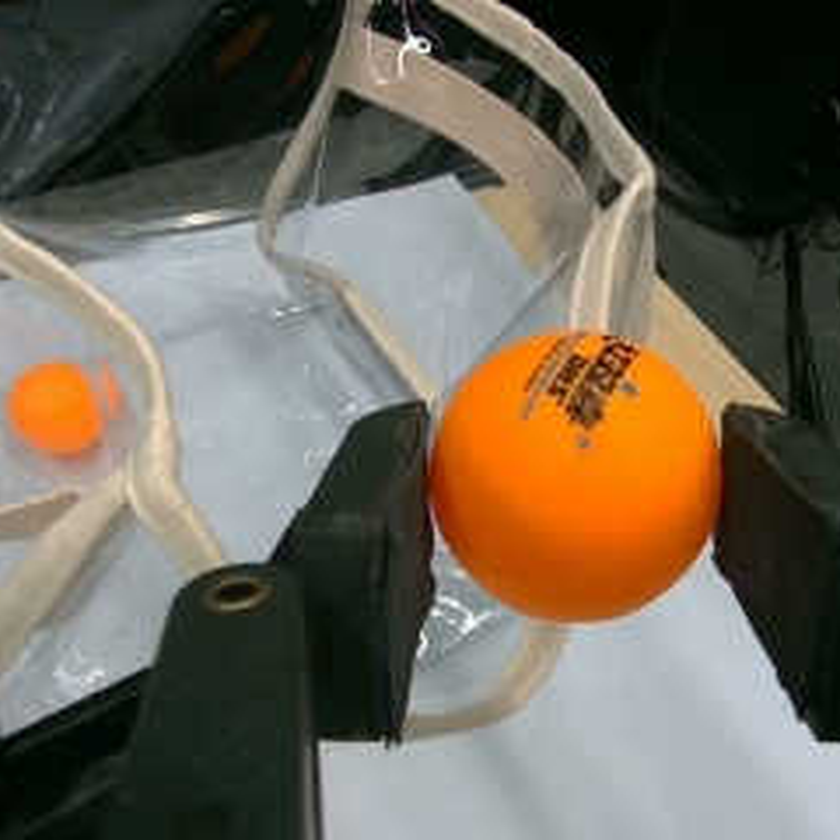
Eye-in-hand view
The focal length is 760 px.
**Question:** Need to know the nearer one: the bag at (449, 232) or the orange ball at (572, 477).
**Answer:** The orange ball.

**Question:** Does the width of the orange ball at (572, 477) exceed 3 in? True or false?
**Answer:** False.

